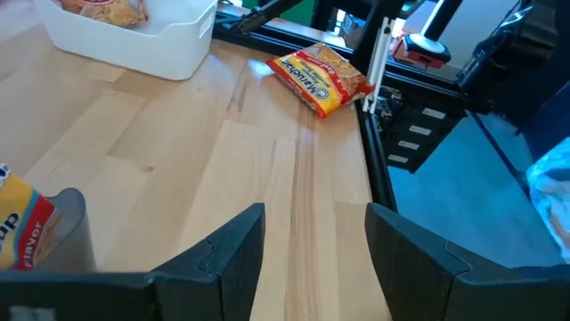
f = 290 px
direct distance the surface at (410, 216)–the surface at (517, 127) (centimetres): 176
direct distance the surface at (419, 58)–the surface at (362, 250) (centimetres): 247
direct distance the surface at (482, 83)–the surface at (371, 186) (centimetres): 36
viewer distance to the surface at (540, 222) (centimetres): 174
the surface at (419, 58) depth from viewpoint (centimetres): 234
the surface at (517, 127) or the surface at (410, 216) in front: surface at (410, 216)
